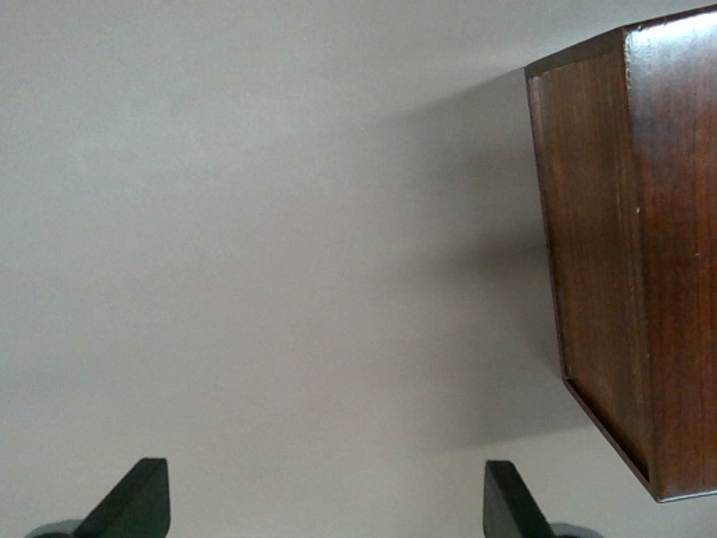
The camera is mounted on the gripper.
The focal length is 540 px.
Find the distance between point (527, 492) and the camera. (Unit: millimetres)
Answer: About 130 mm from the camera.
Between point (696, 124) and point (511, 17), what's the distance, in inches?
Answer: About 10 in apart.
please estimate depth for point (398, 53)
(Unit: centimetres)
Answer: Its depth is about 53 cm.
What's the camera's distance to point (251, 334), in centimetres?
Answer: About 61 cm.
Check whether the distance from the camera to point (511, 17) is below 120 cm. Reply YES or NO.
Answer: YES.
